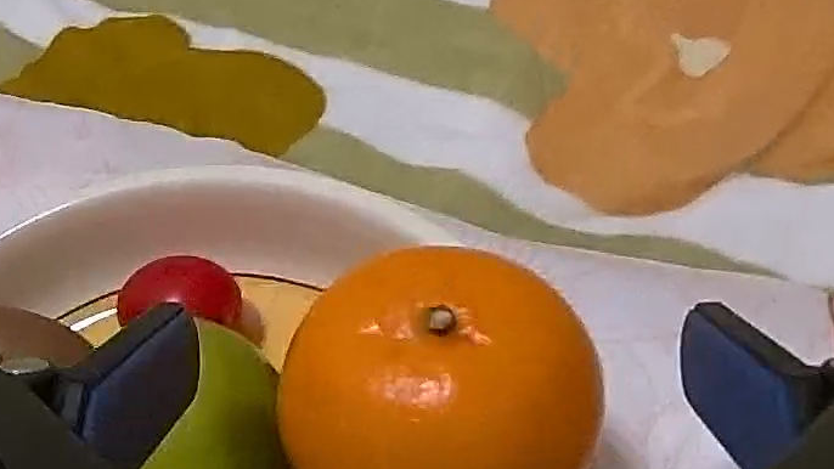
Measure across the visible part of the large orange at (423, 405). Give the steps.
Real span ≈ 5.9 cm
Opposite edges: (277, 405), (603, 405)
Span in the image = 603 - 277 = 326 px
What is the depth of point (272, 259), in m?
0.24
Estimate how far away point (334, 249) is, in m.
0.23
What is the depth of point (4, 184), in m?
0.29
